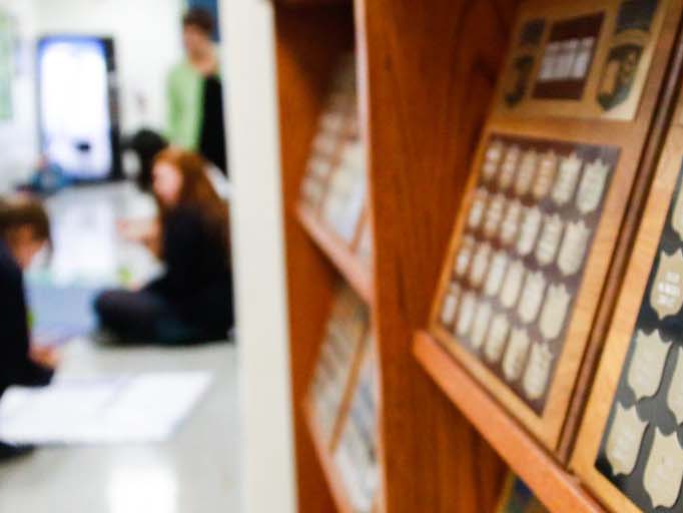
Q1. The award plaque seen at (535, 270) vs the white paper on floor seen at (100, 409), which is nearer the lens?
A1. the award plaque

